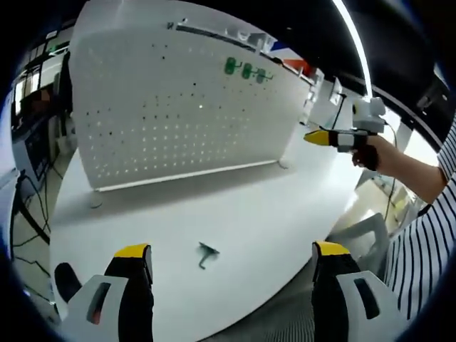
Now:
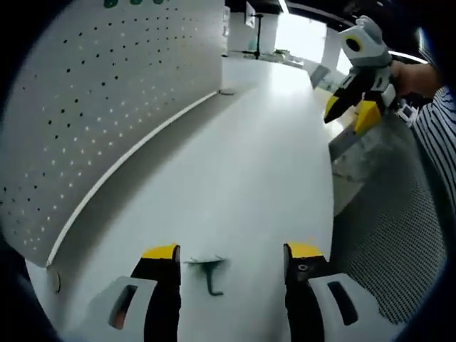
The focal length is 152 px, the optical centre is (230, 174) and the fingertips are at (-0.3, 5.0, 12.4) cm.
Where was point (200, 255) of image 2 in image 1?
[208, 244]
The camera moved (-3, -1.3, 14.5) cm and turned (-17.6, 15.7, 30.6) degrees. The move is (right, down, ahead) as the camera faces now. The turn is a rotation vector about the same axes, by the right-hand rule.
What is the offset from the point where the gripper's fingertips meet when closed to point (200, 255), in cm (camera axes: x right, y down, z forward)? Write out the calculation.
Match in image 1: (208, 244)
Lens distortion: significant, but it mostly cancels in the depth
Without the rotation = (208, 244) rotated by (17.6, -15.7, -30.6) degrees = (195, 209)
Disparity in y = 209 - 255 = -46 px
Pixels from centre = 209 - 174 = 35 px
Depth = (focal length * move down - pixels from centre * move ahead) / disparity = (152 * (-1.3) - 35 * 14.5) / (-46) = (-197.6 - 507.5) / (-46) = -705.1 / (-46) = 15.3 cm
Right of the camera: about -3.4 cm
Down from the camera: about 9.2 cm
From the fingertips = (right, down, depth) - fingertips = (-3.4, 9.2, 15.3) - (-0.3, 5.0, 12.4) = (-3.1, 4.2, 2.9) cm
Between the fingers? no
